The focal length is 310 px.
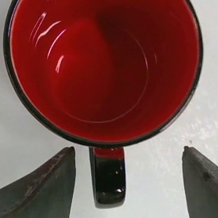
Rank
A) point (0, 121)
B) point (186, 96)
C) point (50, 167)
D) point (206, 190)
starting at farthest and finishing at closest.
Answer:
point (0, 121)
point (186, 96)
point (50, 167)
point (206, 190)

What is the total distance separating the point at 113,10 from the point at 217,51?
0.095 m

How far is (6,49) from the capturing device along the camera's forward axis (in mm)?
132

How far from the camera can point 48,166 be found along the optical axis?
12.0cm

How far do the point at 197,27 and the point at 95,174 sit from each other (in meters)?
0.083

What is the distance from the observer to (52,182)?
10.4 centimetres

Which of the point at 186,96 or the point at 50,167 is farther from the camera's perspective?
the point at 186,96

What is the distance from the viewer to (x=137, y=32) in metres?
0.188

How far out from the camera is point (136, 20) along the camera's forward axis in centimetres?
17.9

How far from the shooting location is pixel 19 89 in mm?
131

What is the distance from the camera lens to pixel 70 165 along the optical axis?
5.26 inches

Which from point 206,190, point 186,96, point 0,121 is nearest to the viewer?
point 206,190

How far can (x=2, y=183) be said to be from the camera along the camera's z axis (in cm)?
21.0

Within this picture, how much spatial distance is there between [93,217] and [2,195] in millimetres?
135

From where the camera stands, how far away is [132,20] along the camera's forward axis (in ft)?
0.597

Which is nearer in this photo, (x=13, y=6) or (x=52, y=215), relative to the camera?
(x=52, y=215)

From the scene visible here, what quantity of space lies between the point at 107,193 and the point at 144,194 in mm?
86

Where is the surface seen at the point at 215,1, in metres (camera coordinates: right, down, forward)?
(0.081, -0.082, 0.230)

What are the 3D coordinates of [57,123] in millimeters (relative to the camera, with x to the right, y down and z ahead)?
(-23, 7, 138)

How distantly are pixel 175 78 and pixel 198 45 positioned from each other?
0.070 feet

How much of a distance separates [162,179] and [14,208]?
0.513 feet

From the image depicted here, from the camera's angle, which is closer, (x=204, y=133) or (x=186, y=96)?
(x=186, y=96)

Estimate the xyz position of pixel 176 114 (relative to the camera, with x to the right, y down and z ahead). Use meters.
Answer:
(0.031, 0.002, 0.140)
